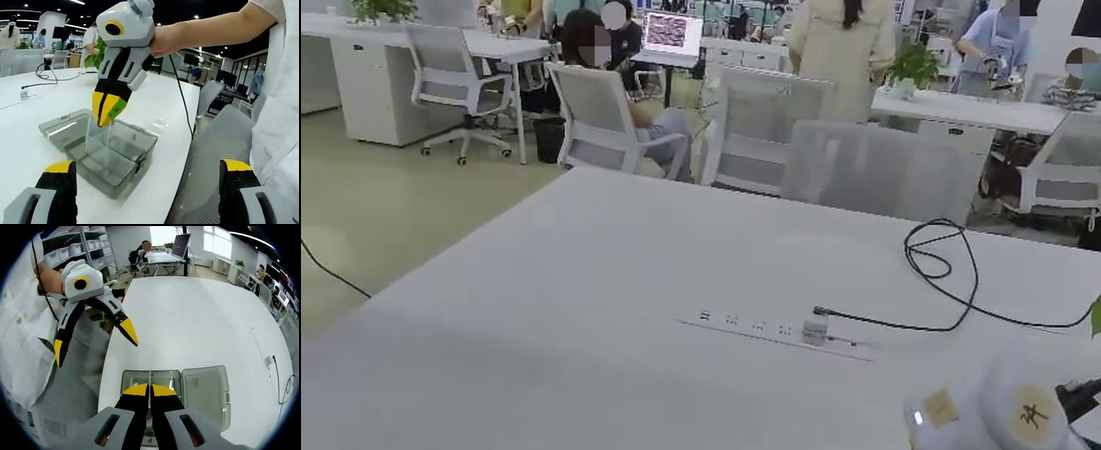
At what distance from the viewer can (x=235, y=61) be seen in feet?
17.028

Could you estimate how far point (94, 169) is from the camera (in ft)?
0.699

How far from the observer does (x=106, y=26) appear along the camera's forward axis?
141 millimetres

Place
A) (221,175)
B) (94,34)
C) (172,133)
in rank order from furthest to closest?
1. (94,34)
2. (172,133)
3. (221,175)

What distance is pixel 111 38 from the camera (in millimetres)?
167

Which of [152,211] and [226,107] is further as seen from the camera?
[226,107]

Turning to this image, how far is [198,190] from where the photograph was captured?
0.638ft

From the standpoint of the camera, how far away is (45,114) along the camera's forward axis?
1.030 feet

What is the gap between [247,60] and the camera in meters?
4.052

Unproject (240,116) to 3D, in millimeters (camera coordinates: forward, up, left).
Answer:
(251, -14, -214)

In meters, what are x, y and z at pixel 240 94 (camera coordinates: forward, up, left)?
(2.572, 0.395, -2.222)

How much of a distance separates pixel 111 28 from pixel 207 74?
234.59 inches

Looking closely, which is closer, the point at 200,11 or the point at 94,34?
the point at 94,34

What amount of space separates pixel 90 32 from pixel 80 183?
1662 mm

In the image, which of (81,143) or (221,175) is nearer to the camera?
(221,175)

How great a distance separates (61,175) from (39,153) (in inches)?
8.28

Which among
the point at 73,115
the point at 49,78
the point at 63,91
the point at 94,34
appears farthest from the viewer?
the point at 94,34

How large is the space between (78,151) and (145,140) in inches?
5.91

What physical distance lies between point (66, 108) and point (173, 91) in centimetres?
80.5

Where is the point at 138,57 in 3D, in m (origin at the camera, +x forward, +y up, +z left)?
(0.176, 0.079, 0.015)

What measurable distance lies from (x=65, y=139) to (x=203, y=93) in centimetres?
139.5

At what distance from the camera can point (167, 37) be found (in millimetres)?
200

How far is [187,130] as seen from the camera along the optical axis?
44.9cm
